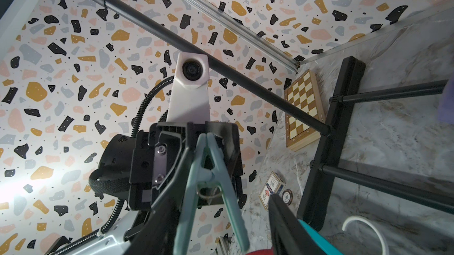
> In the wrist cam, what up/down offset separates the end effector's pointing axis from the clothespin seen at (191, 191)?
9 mm up
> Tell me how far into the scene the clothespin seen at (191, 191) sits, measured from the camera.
91 mm
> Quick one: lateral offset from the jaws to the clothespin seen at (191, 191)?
16 mm to the left
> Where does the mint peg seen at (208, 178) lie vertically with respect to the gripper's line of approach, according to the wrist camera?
12 mm up
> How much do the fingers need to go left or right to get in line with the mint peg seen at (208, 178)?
8 mm to the left
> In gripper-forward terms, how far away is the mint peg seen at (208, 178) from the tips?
5 mm
